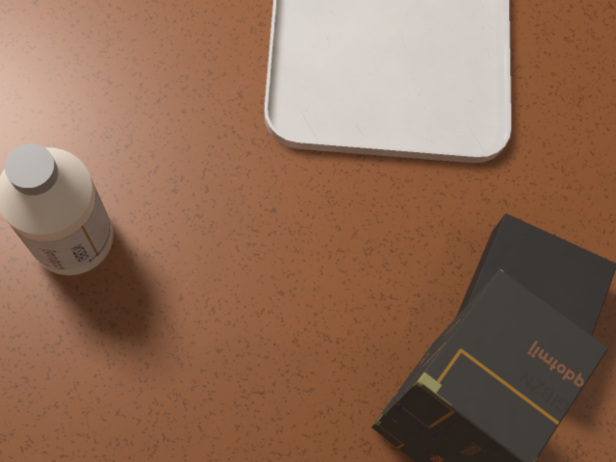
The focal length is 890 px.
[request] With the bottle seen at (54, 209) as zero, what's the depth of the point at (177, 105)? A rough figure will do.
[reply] About 6 in.
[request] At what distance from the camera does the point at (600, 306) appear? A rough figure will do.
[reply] The depth is 26 in.
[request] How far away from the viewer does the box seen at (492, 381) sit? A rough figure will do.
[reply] 18 in, roughly.
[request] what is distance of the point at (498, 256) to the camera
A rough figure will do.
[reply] Estimated at 26 in.
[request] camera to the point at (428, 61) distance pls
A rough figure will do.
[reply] It's 30 in away.
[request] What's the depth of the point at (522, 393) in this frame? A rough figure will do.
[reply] 18 in or so.
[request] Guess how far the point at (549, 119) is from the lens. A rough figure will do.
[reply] Its depth is about 29 in.
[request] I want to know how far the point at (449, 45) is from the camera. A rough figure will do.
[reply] The camera is 30 in from the point at (449, 45).
